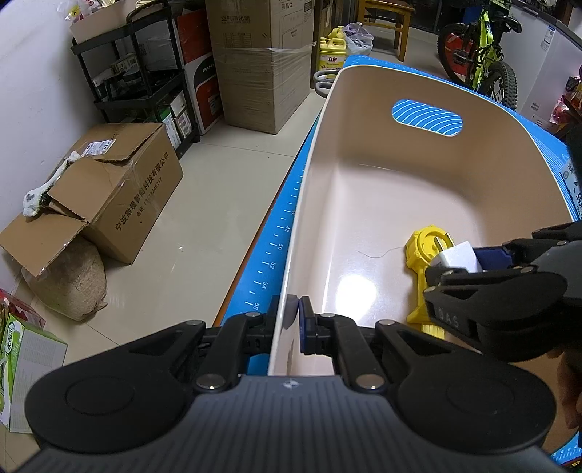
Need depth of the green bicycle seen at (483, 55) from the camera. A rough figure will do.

Estimated at 737 mm.

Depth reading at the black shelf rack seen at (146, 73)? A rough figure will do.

Estimated at 644 mm.

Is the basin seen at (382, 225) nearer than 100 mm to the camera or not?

No.

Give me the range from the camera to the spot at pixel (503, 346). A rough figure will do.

About 78 mm.

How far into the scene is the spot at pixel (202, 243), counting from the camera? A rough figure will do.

Close to 778 mm.

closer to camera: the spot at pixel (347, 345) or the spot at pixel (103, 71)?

I'd say the spot at pixel (347, 345).

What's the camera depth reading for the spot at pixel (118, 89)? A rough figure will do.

698 mm.

